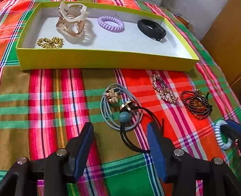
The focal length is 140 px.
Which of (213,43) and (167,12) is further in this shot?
(213,43)

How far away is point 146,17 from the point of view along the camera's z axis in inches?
10.81

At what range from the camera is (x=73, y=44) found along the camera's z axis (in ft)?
0.606

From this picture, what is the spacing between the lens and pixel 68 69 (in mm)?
166

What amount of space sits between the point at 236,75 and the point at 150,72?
903mm

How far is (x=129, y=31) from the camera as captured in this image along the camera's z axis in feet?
0.814

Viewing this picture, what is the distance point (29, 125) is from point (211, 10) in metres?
1.600

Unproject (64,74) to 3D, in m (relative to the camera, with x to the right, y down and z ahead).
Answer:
(-0.070, -0.028, 0.160)

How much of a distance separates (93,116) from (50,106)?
0.048 metres

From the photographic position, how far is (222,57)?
87.1 centimetres

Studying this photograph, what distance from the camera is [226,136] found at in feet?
0.588

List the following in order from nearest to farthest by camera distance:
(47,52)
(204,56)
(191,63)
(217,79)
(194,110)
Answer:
1. (47,52)
2. (194,110)
3. (191,63)
4. (217,79)
5. (204,56)

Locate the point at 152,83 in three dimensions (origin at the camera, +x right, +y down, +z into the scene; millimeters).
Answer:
(45, -20, 195)

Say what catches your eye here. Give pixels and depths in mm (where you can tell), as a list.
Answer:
- dark bead bracelet (196, 102)
- black band (151, 30)
- yellow box (108, 60): 166 mm
- rhinestone clip (163, 89): 196 mm
- light blue coil tie (220, 137)
- gold chain (50, 42)

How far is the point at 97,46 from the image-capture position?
197 mm

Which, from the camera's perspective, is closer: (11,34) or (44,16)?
(11,34)

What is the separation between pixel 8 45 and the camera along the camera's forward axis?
0.498ft
